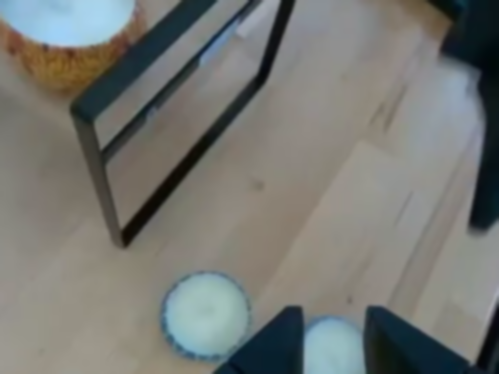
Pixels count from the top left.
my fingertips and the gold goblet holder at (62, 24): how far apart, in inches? around 6.6 in
